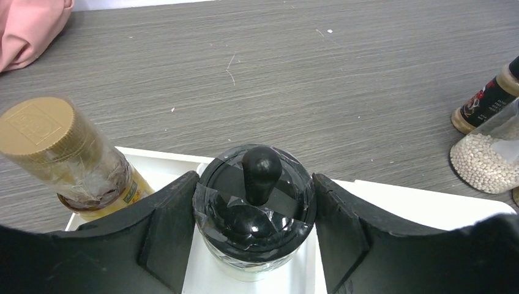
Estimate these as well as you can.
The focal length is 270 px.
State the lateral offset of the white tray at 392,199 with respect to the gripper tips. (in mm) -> Right by 117 mm
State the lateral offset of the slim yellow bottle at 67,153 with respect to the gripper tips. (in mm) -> Left by 72 mm
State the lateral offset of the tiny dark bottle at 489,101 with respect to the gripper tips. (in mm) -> Right by 242 mm
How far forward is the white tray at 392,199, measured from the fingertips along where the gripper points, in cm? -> 3.0 cm
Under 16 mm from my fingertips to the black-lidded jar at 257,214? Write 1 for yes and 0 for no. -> 0
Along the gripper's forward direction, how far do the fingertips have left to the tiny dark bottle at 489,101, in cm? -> 12.9 cm
